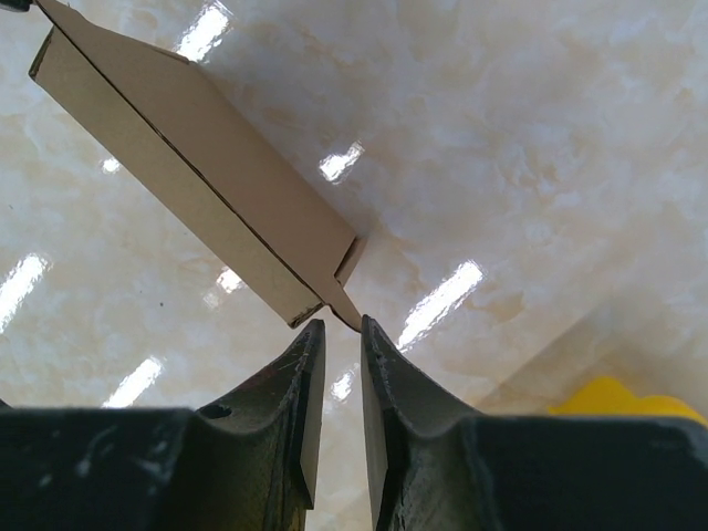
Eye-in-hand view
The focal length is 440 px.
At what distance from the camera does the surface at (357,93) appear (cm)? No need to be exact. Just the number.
22
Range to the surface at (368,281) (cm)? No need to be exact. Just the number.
24
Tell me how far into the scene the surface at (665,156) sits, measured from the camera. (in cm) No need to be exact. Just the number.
22
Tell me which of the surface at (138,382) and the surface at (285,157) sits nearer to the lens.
surface at (285,157)
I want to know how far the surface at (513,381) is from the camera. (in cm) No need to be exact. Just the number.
25
